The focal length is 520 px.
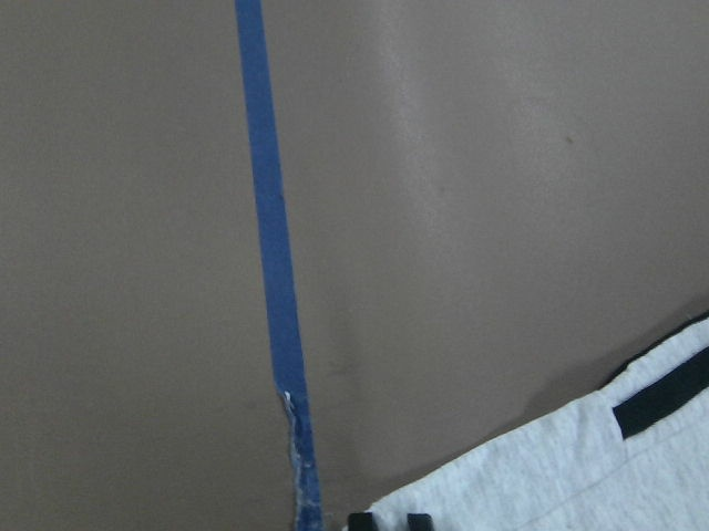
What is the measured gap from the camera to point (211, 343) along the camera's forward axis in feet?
0.546

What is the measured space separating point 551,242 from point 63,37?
0.642ft

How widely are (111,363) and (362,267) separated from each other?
87 millimetres

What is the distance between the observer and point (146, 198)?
17.6 centimetres

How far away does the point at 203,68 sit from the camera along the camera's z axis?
192mm

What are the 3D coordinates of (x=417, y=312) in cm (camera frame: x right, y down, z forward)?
(2.2, 1.5, 18.0)

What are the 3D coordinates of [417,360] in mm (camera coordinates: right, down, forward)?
(21, 31, 175)

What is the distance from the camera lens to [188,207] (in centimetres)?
17.7

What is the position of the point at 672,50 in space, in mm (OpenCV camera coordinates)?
(143, -98, 231)

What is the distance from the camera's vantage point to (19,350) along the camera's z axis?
0.157 metres

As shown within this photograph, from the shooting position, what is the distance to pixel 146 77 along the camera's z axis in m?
0.188

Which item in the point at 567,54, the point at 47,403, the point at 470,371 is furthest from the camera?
the point at 567,54

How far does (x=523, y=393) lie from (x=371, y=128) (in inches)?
4.37

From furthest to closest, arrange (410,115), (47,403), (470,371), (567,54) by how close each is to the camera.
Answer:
(567,54) → (410,115) → (470,371) → (47,403)

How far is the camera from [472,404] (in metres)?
0.174

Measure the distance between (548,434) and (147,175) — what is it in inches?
6.33

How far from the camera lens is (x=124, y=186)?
0.176 meters

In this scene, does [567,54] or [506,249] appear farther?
[567,54]

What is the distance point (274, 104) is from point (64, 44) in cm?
7.8

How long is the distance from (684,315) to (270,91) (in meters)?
0.179

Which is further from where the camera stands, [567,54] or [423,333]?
[567,54]

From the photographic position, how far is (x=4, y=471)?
148 mm
